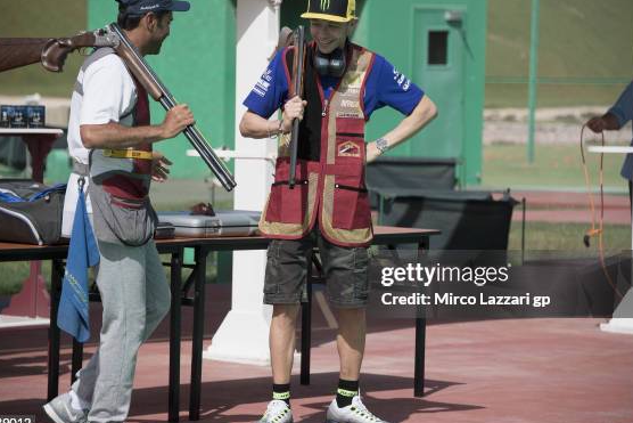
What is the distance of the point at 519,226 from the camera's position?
4341 cm

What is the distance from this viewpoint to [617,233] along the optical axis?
39.6m

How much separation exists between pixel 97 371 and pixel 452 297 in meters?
10.5

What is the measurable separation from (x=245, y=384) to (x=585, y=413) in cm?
229

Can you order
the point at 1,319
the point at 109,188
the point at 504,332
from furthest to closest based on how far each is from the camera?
the point at 504,332 > the point at 1,319 > the point at 109,188

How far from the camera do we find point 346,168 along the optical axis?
13300mm

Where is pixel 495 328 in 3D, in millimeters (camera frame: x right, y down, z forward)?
(1417, 927, 21693)

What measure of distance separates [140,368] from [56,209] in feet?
15.0

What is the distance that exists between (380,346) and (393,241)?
3.85m

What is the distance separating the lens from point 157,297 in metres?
12.4

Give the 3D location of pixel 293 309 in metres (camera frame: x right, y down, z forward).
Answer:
(-0.11, 0.48, 13.34)

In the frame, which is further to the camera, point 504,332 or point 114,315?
point 504,332

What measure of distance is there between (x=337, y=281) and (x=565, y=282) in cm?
996

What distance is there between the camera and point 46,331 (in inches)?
801

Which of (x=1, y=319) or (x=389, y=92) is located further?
(x=1, y=319)

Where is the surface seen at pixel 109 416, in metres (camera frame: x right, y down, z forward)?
(-0.90, 0.89, 11.93)

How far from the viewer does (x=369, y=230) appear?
44.3 feet

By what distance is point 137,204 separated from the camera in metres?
11.9

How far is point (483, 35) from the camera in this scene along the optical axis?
41.0 meters

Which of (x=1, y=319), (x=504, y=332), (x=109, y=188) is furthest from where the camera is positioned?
(x=504, y=332)

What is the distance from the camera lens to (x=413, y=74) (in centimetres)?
3990

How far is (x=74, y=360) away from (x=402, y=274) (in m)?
4.02
